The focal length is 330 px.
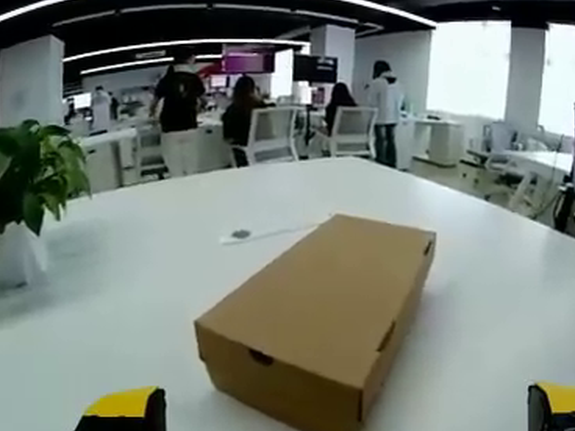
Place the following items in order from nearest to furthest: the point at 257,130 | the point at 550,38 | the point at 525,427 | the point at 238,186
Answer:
the point at 525,427 < the point at 238,186 < the point at 257,130 < the point at 550,38

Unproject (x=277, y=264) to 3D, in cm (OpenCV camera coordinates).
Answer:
(-1.1, 5.3, 35.6)

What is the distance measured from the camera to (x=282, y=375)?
228 millimetres

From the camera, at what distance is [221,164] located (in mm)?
3299

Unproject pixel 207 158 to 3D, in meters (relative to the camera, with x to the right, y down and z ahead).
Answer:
(-0.799, -0.561, 3.163)

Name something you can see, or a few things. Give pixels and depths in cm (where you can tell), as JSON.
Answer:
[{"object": "small dark disc", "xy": [242, 235], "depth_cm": 66.0}, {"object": "potted plant", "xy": [2, 194]}, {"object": "white table", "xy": [150, 280], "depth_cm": 50.5}, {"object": "shoe box", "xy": [322, 319], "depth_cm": 26.3}]

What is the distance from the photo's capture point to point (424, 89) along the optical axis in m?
5.495

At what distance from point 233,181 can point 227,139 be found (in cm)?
210.6

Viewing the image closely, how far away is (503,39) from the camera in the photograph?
393.7 centimetres

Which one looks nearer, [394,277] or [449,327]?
[394,277]

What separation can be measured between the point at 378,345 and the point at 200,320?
0.150 metres

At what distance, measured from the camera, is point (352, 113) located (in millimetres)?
3303

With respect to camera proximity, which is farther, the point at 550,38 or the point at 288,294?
the point at 550,38

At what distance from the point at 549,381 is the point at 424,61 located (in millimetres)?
6411

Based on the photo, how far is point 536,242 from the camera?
578mm

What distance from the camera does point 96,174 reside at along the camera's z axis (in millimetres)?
2806

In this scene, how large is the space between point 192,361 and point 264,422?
11.8 centimetres

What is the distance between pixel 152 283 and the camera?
497 mm
